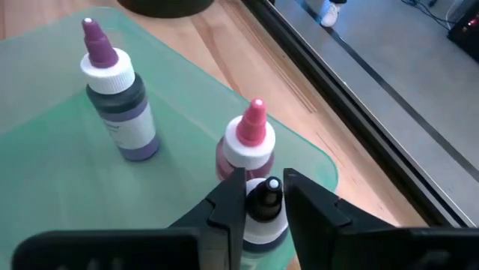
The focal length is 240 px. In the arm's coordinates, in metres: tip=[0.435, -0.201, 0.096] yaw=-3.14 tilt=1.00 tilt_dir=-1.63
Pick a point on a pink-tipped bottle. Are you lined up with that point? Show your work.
Pink-tipped bottle: at (247, 142)
Where the gripper would land if it went straight down: (266, 177)
Error right in the image ≈ -0.009 m
Error up in the image ≈ 0.018 m
Image right, in the arm's axes = (cos(yaw), sin(yaw)) = (cos(-3.14), sin(-3.14)) = (-1.000, -0.002)
Image up, in the arm's axes = (-sin(yaw), cos(yaw)) = (0.002, -1.000)
Move = error right × image right + error up × image up = -0.009 × (-1.000, -0.002) + 0.018 × (0.002, -1.000) = (0.009, -0.018) m
Goal = tip + move = (0.435, -0.201) + (0.009, -0.018) = (0.444, -0.219) m
Distance to move = √(0.009² + (-0.018)²) = 0.02012 m
Lined up (within 0.02 m)? 0.02012 ≥ 0.02, so no
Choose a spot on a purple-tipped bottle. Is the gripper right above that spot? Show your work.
Purple-tipped bottle: at (116, 97)
Where the gripper would land if it went straight down: (266, 177)
Error right in the image ≈ -0.088 m
Error up in the image ≈ 0.057 m
Image right, in the arm's axes = (cos(yaw), sin(yaw)) = (cos(-3.14), sin(-3.14)) = (-1.000, -0.002)
Image up, in the arm's axes = (-sin(yaw), cos(yaw)) = (0.002, -1.000)
Move = error right × image right + error up × image up = -0.088 × (-1.000, -0.002) + 0.057 × (0.002, -1.000) = (0.088, -0.057) m
Goal = tip + move = (0.435, -0.201) + (0.088, -0.057) = (0.523, -0.258) m
Distance to move = √(0.088² + (-0.057)²) = 0.105 m
Lined up (within 0.02 m)? 0.105 ≥ 0.02, so no
